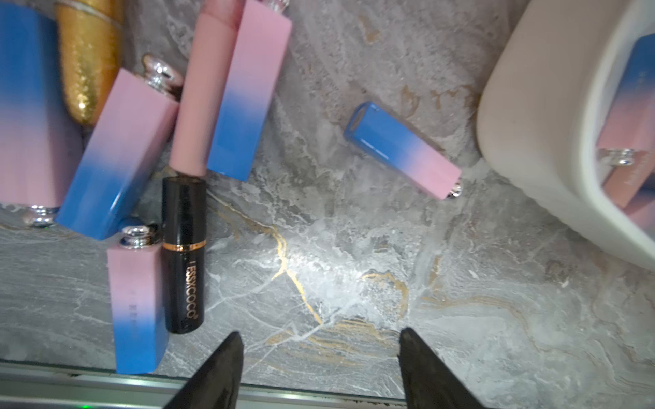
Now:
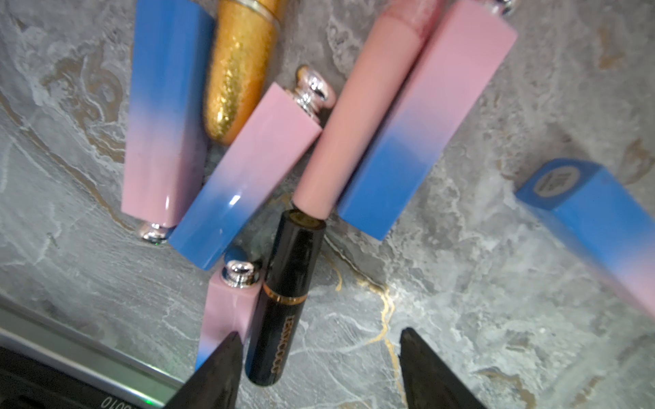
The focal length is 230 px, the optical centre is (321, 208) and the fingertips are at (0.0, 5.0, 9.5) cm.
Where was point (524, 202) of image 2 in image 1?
[349, 139]
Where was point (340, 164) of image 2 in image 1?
[198, 128]
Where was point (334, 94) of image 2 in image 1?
[180, 75]
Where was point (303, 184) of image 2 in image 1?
[174, 150]
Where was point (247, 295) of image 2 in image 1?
[148, 253]
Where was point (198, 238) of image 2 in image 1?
[84, 210]
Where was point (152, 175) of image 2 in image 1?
[24, 162]
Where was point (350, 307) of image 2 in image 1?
[251, 250]
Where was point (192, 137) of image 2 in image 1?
[59, 124]
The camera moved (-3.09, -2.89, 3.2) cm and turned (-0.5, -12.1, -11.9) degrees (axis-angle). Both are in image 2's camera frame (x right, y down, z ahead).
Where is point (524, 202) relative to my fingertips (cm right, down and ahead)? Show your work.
In image 1: (349, 139)
Lens distortion: small
Without the rotation = (349, 139) rotated by (0.5, 12.1, 11.9) degrees = (415, 146)
Disparity in x = 415 - 524 = -109 px
Pixels from centre = 415 - 321 = 94 px
Depth = (focal length × move right - pixels from centre × move ahead) / disparity = (230 × (-3.09) - 94 × 3.2) / (-109) = (-710.7 - 300.8) / (-109) = -1011.5 / (-109) = 9.3 cm
Right of the camera = (x - centre x) × depth / focal length = (524 - 321) × 9.3 / 230 = 8.2 cm
Down from the camera = (y - centre y) × depth / focal length = (202 - 208) × 9.3 / 230 = -0.2 cm
Offset = (right, down, depth) - fingertips = (8.2, -0.2, 9.3) - (0.0, 5.0, 9.5) = (8.2, -5.2, -0.2) cm
Would the fingertips close on that exact spot? no
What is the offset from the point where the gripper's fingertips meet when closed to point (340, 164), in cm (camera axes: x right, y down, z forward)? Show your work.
In image 1: (198, 128)
Lens distortion: small
Without the rotation = (198, 128) rotated by (0.5, 12.1, 11.9) degrees = (272, 115)
Disparity in x = 272 - 340 = -68 px
Pixels from centre = 272 - 321 = -49 px
Depth = (focal length × move right - pixels from centre × move ahead) / disparity = (230 × (-3.09) - (-49) × 3.2) / (-68) = (-710.7 - (-156.8)) / (-68) = -553.9 / (-68) = 8.1 cm
Right of the camera = (x - centre x) × depth / focal length = (340 - 321) × 8.1 / 230 = 0.7 cm
Down from the camera = (y - centre y) × depth / focal length = (164 - 208) × 8.1 / 230 = -1.5 cm
Offset = (right, down, depth) - fingertips = (0.7, -1.5, 8.1) - (0.0, 5.0, 9.5) = (0.7, -6.5, -1.4) cm
Would the fingertips close on that exact spot? no
